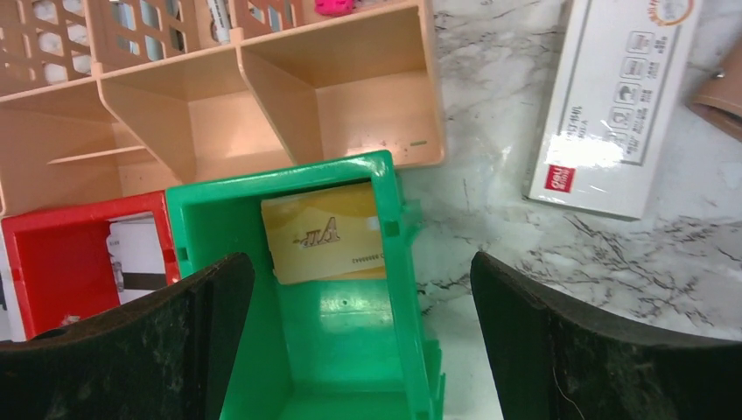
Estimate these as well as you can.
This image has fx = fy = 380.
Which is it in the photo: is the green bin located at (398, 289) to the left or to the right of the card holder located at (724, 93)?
Left
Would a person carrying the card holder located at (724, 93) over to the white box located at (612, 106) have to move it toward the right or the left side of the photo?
Left
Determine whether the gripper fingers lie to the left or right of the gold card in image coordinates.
Right
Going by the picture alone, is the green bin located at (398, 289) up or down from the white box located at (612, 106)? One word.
Down
